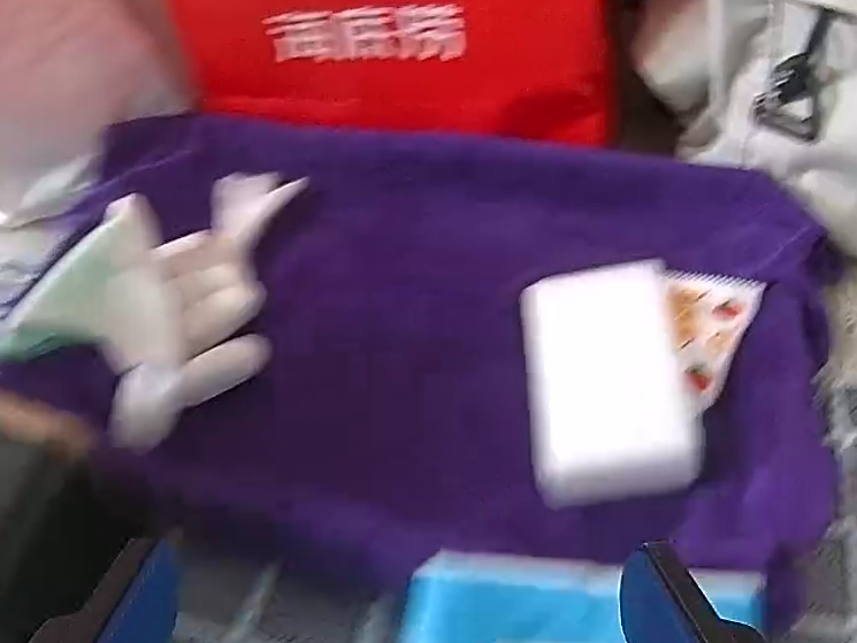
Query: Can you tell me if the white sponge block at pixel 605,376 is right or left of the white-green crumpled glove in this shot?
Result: Right.
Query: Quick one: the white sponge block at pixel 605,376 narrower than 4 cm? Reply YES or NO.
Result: NO.
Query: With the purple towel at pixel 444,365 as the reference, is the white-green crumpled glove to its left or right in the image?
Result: Left.
